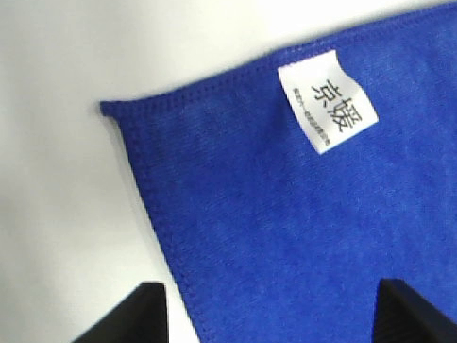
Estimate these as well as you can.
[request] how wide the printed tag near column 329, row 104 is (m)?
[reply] around 0.025 m
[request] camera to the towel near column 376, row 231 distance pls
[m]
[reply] around 0.204 m
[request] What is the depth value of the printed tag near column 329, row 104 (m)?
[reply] around 0.170 m
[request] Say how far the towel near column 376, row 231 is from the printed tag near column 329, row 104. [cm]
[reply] around 6.5 cm
